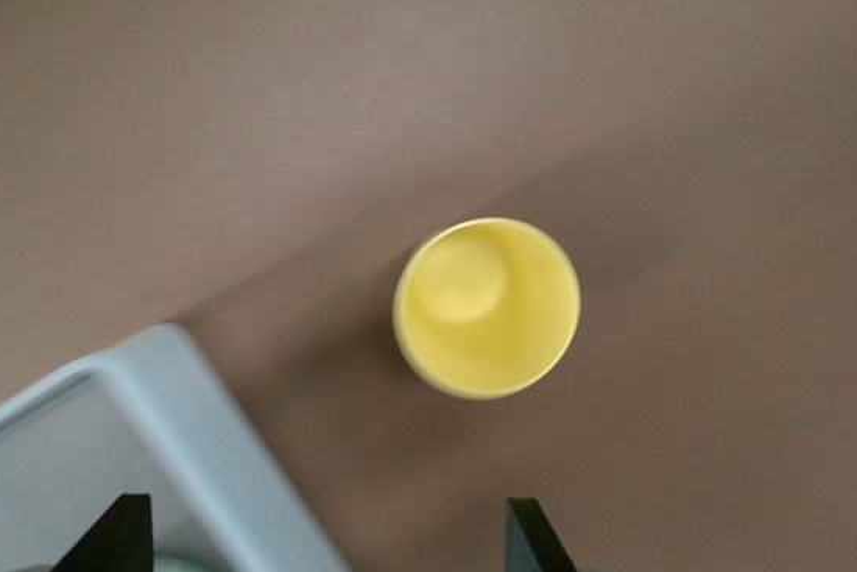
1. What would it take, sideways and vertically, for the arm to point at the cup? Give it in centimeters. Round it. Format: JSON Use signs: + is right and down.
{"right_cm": 8, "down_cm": -3}
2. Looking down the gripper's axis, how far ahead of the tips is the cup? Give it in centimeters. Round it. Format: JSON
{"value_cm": 18}
